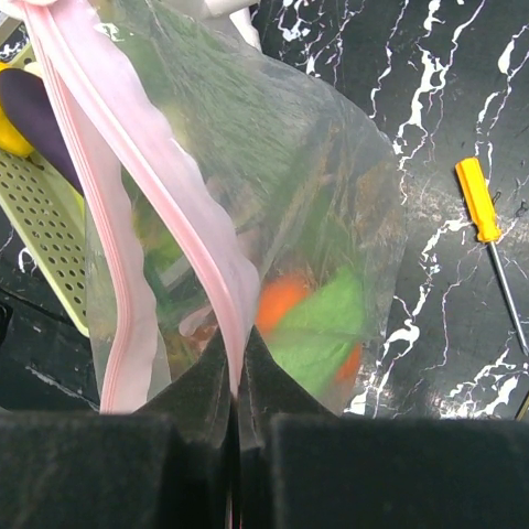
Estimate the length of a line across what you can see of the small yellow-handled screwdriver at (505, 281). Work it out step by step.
Real size ~ 16.2 cm
Edges: (465, 159), (528, 350)
Size in the image = sqrt((528 - 465)**2 + (350 - 159)**2) = 201 px
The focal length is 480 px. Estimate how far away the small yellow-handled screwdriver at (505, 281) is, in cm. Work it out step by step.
Distance = focal length * real size / size in the image = 480 * 16.2 / 201 = 38.7 cm
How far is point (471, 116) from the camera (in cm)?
39.2
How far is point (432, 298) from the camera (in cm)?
40.1
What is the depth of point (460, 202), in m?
0.395
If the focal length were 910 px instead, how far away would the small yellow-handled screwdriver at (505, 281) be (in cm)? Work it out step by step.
Distance = focal length * real size / size in the image = 910 * 16.2 / 201 = 73.3 cm
